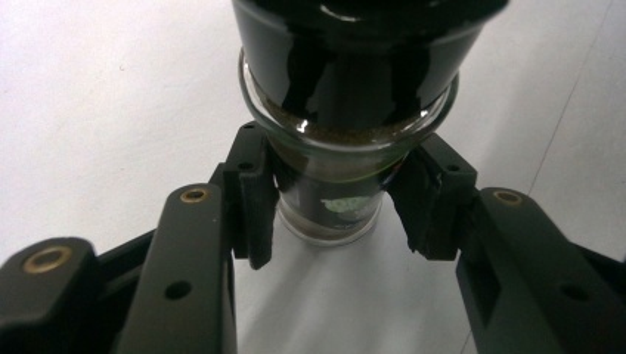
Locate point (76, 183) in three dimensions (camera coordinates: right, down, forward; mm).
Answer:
(-101, 3, 136)

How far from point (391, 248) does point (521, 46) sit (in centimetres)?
13.3

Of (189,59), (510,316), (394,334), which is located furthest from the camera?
(189,59)

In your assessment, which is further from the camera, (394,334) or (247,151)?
(394,334)

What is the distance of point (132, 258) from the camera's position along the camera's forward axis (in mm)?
49

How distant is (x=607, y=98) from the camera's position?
15.3 centimetres

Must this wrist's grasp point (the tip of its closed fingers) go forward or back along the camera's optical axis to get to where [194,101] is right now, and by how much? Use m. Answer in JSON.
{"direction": "forward", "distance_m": 0.046}

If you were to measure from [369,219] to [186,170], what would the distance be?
0.269 feet

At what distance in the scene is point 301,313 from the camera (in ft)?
0.374

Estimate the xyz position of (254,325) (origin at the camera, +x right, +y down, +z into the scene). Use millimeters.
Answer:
(-21, 52, 113)

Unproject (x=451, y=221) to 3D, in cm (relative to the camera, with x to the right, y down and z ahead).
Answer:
(2.7, 0.9, 6.2)

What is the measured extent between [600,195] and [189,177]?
6.78 inches

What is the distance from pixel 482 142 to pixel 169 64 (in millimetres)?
157

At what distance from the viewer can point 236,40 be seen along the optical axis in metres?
0.171

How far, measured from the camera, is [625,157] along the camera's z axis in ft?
0.459

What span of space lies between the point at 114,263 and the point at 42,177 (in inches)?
4.97

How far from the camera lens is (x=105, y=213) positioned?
130 millimetres

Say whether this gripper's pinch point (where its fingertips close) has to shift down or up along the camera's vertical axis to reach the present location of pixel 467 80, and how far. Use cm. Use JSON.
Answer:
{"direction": "up", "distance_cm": 4.3}

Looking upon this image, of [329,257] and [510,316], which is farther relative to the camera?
[329,257]

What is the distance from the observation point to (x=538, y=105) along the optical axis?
152mm

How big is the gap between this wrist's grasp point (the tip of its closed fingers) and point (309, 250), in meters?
0.037

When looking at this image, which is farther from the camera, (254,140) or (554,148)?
(554,148)

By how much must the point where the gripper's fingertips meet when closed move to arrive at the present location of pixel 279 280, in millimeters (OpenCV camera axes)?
(-17, 43, 11)

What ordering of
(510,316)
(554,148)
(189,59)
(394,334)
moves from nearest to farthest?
(510,316) < (394,334) < (554,148) < (189,59)

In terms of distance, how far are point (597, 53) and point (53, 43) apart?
0.938 feet

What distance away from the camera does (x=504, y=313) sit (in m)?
0.041

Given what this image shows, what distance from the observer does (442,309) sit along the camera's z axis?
114mm
